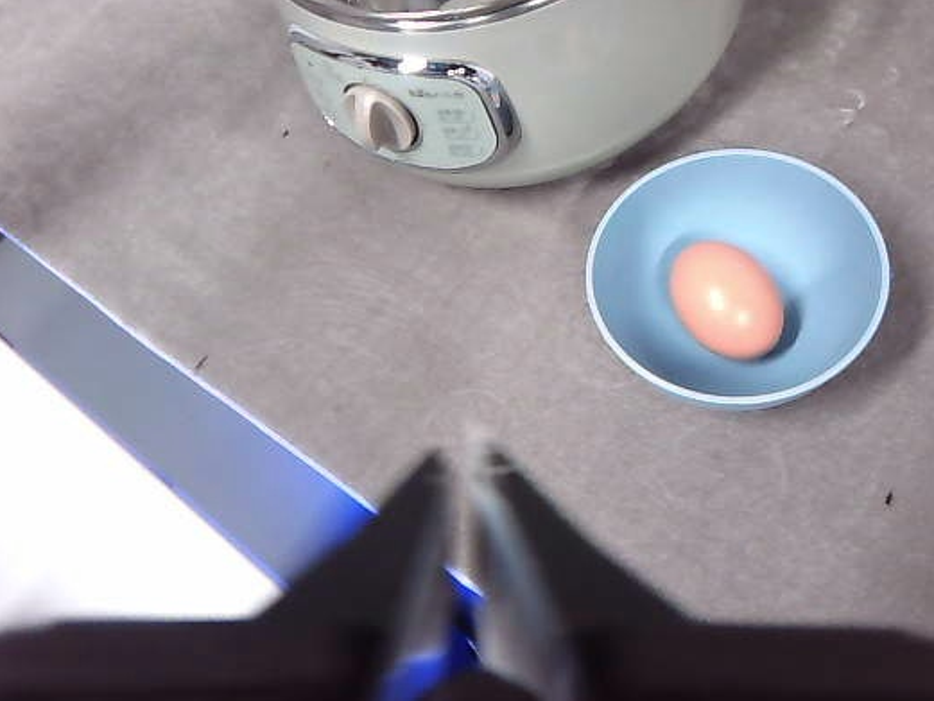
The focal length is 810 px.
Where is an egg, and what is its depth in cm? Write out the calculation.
Position in the image: (728, 296)
Edge pixels: (680, 253), (774, 347)
Apparent size = sqrt((774 - 680)**2 + (347 - 253)**2) = 133 px
True size ~ 5.9 cm
Depth = focal length * true size / apparent size = 810 * 5.9 / 133 = 35.9 cm
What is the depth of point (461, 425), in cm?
39.6
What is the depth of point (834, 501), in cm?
34.0
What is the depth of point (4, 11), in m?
0.645
